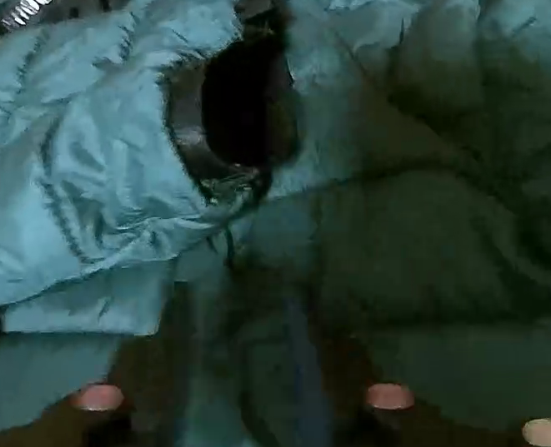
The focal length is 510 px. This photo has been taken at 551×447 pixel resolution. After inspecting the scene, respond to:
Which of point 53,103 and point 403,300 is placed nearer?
point 403,300

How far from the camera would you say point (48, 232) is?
146 millimetres

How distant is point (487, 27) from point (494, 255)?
0.238ft

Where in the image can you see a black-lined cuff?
(237, 112)

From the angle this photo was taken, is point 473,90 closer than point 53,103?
Yes

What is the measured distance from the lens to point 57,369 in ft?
0.49

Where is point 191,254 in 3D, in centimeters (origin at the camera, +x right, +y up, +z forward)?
(-2.7, -1.0, 16.3)

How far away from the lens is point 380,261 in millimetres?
143

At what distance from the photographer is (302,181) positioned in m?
0.16

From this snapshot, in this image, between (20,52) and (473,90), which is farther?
(20,52)

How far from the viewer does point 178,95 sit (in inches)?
5.46

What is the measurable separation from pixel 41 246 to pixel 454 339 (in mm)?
123

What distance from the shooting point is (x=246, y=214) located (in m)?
0.17

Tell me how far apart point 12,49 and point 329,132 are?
139 millimetres

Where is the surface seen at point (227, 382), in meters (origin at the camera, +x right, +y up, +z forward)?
(-0.013, -0.045, 0.139)

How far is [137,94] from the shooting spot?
14.2 centimetres

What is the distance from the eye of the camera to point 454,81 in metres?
0.15

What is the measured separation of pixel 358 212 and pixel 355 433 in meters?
0.09
